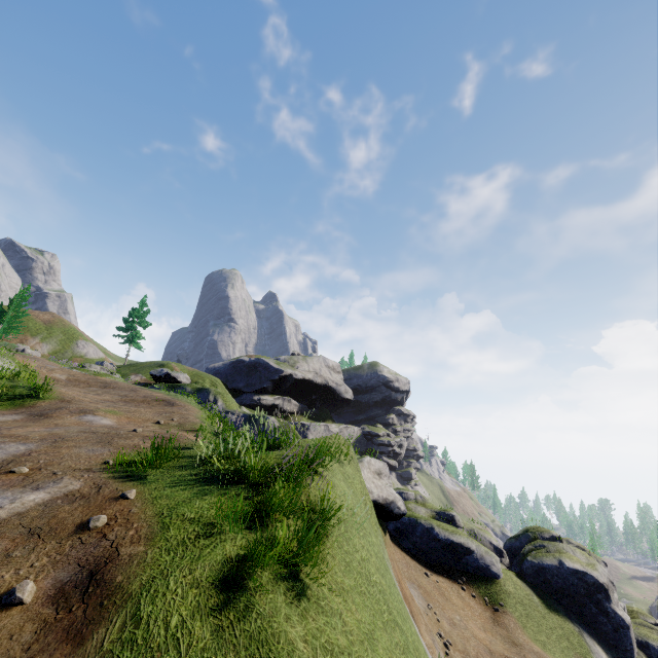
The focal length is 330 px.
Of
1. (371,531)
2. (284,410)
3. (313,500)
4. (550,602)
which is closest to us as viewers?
(313,500)

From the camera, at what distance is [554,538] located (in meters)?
22.5

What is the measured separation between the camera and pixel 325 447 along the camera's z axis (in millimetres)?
8602

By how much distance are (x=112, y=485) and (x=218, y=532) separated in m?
2.38

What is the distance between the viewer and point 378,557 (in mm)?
8625

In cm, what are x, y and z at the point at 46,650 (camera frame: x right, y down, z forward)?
(-277, 316, 323)

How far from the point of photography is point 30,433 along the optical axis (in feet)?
28.7

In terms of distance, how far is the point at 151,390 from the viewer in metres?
23.2

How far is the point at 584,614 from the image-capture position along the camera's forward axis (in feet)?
62.9

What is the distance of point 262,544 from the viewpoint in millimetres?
4871

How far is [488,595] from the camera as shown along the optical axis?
58.9 ft

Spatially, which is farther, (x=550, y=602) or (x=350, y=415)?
(x=350, y=415)

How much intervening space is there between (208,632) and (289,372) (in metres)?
50.6

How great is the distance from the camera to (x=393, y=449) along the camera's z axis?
6512cm

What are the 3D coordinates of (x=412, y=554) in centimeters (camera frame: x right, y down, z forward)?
(495, 1332, 1942)

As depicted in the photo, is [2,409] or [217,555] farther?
[2,409]

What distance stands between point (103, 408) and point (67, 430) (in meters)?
4.79

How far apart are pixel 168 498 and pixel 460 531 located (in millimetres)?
20897

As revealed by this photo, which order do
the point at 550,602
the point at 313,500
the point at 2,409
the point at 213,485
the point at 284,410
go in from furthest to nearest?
the point at 284,410 → the point at 550,602 → the point at 2,409 → the point at 313,500 → the point at 213,485

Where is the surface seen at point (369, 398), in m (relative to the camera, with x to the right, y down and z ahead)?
(8.75, 14.95, 70.88)

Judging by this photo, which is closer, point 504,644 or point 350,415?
point 504,644

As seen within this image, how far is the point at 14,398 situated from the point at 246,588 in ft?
49.0

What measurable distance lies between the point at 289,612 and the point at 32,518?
392cm
